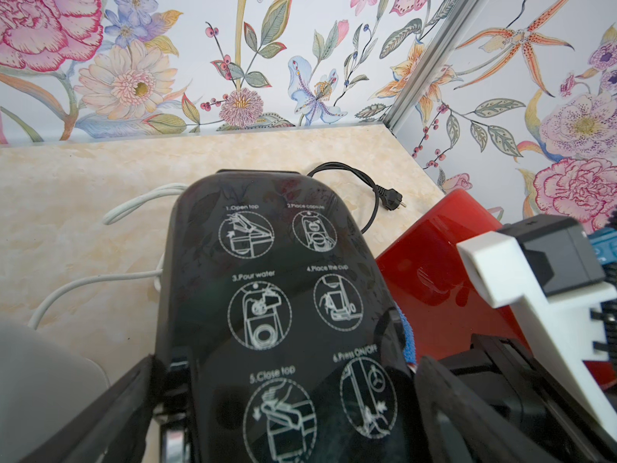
Operator: Let me know the depth of the red machine located at column 430, row 276. (in inches) Answer in a sentence.
Robot: The estimated depth of the red machine located at column 430, row 276 from the camera is 11.0 inches.
Operator: Which of the two, the surface at column 434, row 312 or the surface at column 339, row 184, is further from the camera? Answer in a sentence.
Robot: Comparing the surface at column 434, row 312 with the surface at column 339, row 184, the object at greater depth is the surface at column 339, row 184.
Operator: From this vantage point, how far off is the bench located at column 22, row 200 in inches? Answer in a sentence.
Robot: The bench located at column 22, row 200 is at a depth of 11.5 inches.
